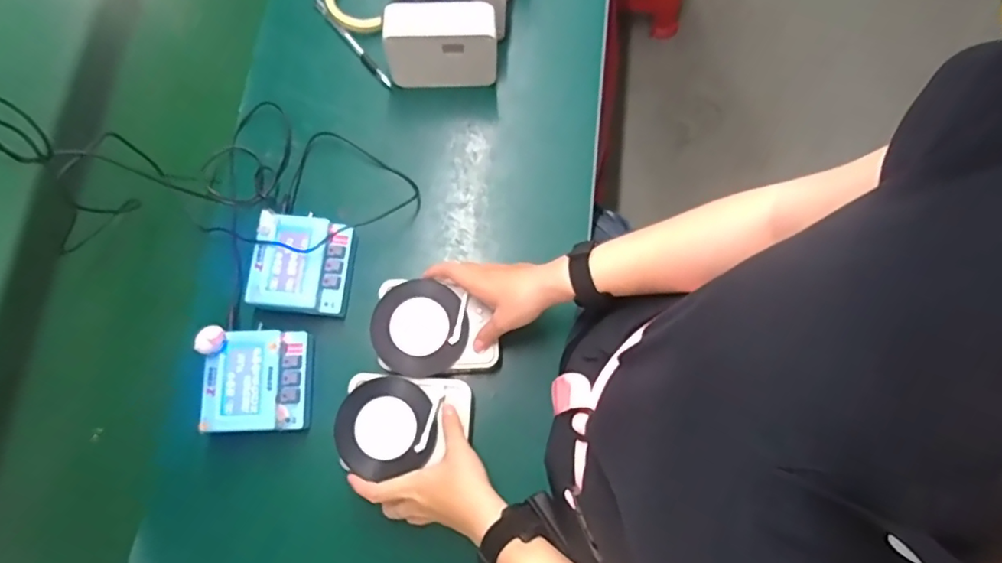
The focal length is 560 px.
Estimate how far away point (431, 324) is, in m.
0.58
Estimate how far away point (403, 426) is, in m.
0.55
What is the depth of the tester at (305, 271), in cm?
62.5
